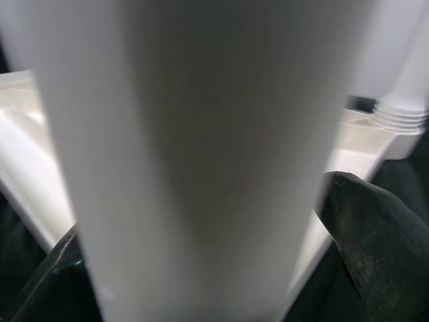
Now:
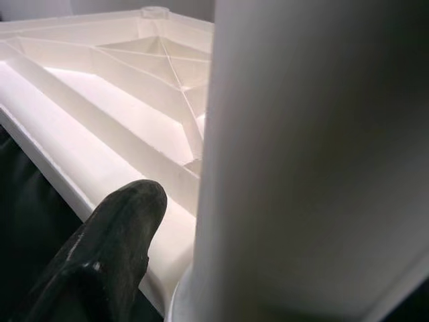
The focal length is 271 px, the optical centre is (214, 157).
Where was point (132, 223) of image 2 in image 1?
on the gripper
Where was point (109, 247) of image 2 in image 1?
on the gripper
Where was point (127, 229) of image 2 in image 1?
on the gripper
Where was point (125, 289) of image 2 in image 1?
on the gripper
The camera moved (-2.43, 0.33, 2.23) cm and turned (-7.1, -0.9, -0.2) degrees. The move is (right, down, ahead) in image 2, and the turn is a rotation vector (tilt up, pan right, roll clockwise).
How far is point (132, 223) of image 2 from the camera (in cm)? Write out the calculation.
Match in image 1: it moves with the camera, so can't triangulate
Depth by eye ≈ 7.1 cm
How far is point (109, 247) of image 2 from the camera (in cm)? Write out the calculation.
Match in image 1: it moves with the camera, so can't triangulate
Depth by eye ≈ 6.0 cm
